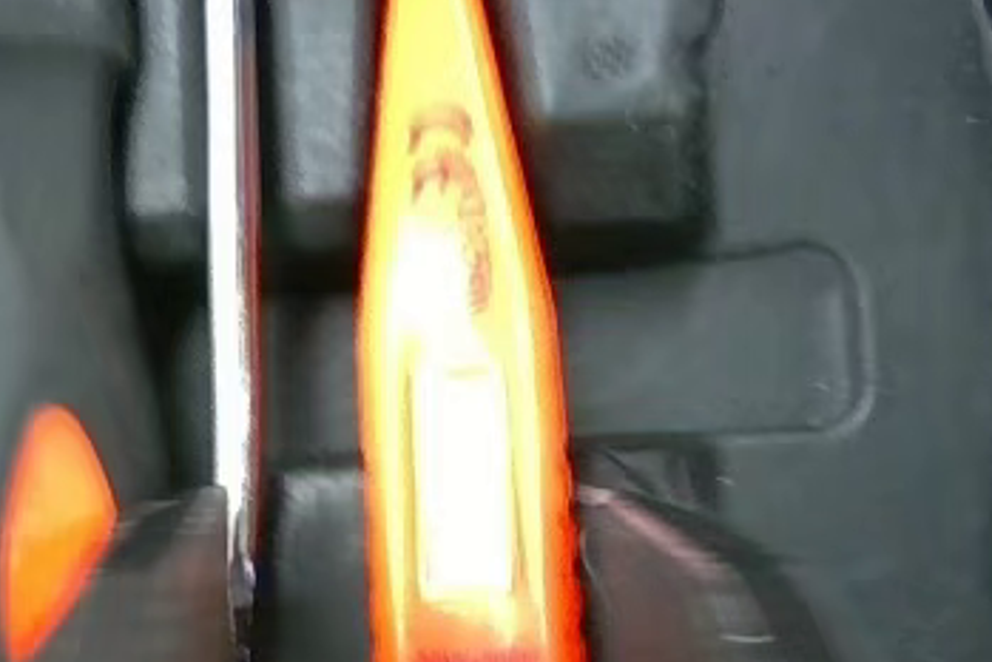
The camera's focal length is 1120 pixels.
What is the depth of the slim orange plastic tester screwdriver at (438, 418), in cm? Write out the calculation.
Physical size ≈ 1.8 cm
Edge pixels: (360, 424), (564, 411)
Apparent size = √((564 - 360)² + (424 - 411)²) = 204 px
Distance = focal length · physical size / apparent size = 1120 · 1.8 / 204 = 9.9 cm
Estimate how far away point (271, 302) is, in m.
0.119
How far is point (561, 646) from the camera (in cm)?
9.5
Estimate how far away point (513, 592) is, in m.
0.095
